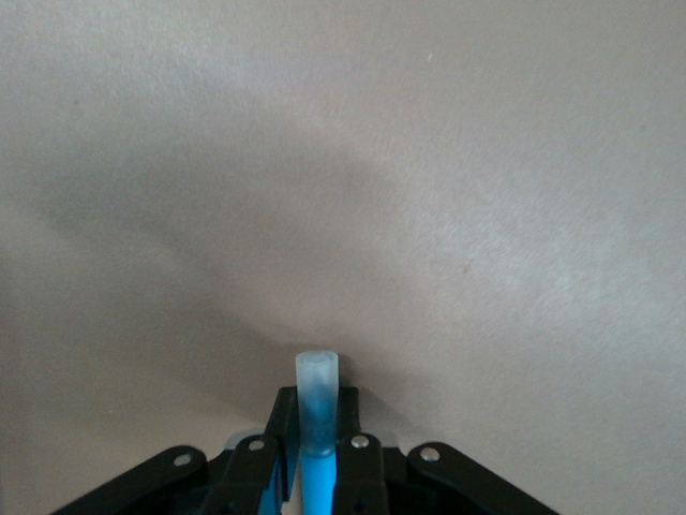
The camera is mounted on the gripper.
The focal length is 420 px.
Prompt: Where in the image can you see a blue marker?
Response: (318, 412)

